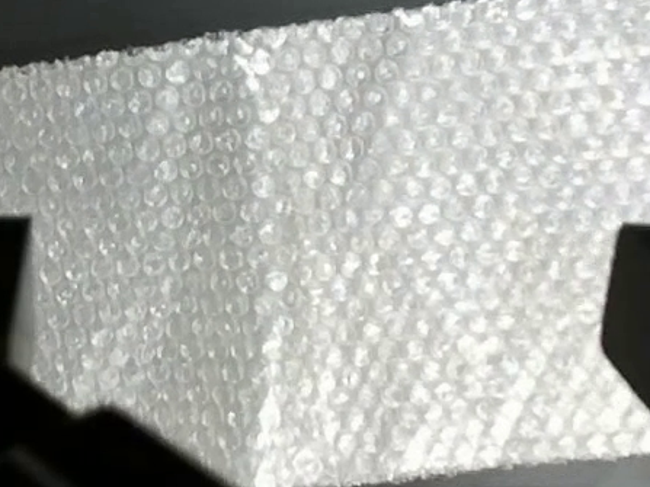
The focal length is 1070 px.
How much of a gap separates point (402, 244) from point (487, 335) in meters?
0.057

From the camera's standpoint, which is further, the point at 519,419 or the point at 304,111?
the point at 519,419

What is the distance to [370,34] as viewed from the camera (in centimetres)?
45.6

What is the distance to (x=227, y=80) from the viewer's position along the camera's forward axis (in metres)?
0.452

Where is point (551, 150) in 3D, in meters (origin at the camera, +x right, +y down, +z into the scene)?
(0.094, -0.041, 0.481)

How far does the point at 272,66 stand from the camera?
0.453 meters

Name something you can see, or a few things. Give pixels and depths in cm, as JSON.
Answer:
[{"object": "pale translucent bubble-wrap sheet", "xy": [282, 195], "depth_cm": 47.1}]

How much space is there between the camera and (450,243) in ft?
1.600

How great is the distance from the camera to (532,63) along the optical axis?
469 mm

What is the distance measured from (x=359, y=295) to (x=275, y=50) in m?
0.117

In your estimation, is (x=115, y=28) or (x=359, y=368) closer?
(x=115, y=28)

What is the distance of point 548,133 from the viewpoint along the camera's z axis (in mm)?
479

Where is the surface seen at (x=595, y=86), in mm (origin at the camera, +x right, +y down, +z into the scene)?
(111, -67, 476)

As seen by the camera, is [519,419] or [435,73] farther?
[519,419]

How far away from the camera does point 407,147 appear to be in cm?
47.2

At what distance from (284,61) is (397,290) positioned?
4.51 inches

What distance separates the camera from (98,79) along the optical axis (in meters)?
0.445

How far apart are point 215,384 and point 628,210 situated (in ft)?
0.638
